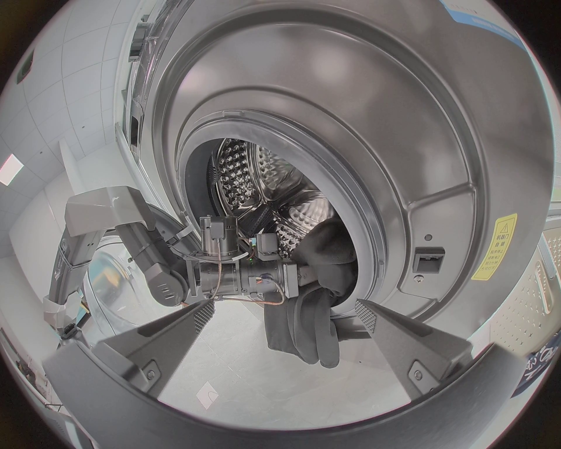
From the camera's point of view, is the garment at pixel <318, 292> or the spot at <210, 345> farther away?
the spot at <210, 345>
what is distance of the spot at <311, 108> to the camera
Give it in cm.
7.3 centimetres
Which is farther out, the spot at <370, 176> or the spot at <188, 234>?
the spot at <188, 234>
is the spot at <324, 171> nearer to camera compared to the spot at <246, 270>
yes
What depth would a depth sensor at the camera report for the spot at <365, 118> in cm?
6.1 centimetres
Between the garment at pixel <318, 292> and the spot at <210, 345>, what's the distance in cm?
67.7 centimetres
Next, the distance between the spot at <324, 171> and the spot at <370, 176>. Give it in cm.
2.7 centimetres
